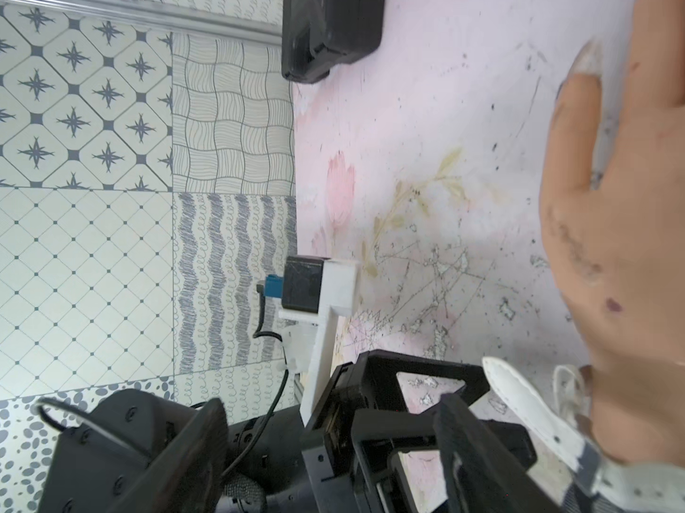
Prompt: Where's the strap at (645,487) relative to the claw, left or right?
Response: Right, judging by the image.

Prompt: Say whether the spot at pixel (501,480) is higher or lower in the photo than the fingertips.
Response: In the photo, the spot at pixel (501,480) appears lower than the fingertips.

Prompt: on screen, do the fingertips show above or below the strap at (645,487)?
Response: In the picture, the fingertips are above the strap at (645,487).

